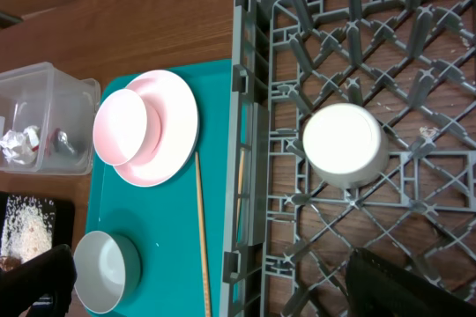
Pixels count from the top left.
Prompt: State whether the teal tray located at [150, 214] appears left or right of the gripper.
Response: left

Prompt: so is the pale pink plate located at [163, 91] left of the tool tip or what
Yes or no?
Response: yes

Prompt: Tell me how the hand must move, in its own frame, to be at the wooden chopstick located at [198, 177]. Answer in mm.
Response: 17 to the left, then 126 down, then 289 forward

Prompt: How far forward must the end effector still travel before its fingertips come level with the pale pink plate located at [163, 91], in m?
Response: 0.387

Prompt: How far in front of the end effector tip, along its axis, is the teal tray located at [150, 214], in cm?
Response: 30.0

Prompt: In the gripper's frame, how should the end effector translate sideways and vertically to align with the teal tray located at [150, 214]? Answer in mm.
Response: 95 to the left, then 198 down

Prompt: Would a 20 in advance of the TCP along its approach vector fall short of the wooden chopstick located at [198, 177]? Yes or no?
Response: no

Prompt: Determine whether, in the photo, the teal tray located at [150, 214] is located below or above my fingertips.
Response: above

